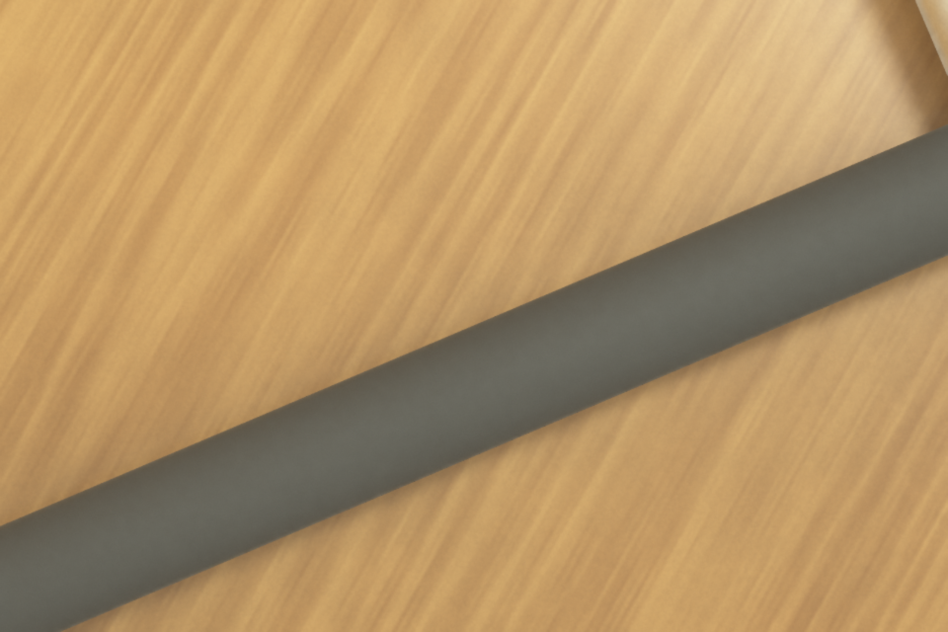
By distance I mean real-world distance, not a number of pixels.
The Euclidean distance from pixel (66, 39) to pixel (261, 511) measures 4.3 inches.
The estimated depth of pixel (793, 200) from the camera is 19.5 inches.
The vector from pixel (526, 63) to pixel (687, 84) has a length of 1.4 inches.
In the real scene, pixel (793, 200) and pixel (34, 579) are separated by 6.8 inches, point to point.
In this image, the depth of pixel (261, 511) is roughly 19.3 inches.
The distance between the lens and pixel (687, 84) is 20.3 inches.
